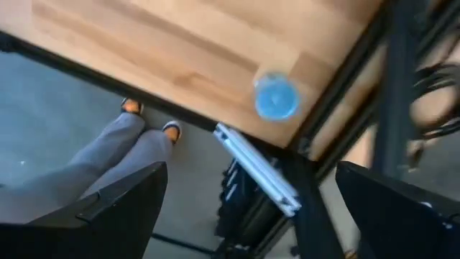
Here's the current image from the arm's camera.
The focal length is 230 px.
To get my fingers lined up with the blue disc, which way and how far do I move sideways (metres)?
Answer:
0.038 right
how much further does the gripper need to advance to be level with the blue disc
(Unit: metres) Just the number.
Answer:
0.169
